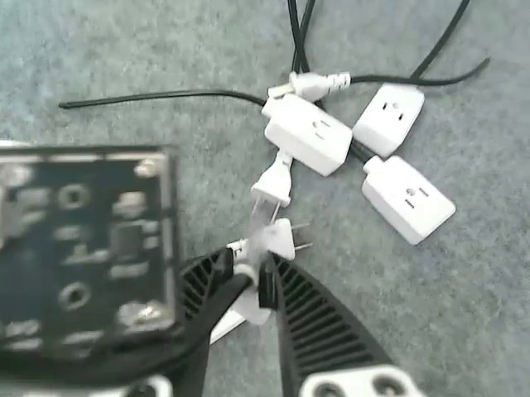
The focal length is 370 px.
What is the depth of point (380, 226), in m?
0.24
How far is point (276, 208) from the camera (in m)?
0.23
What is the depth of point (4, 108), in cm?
22.8
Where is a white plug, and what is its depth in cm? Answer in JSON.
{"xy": [412, 206], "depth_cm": 21.9}
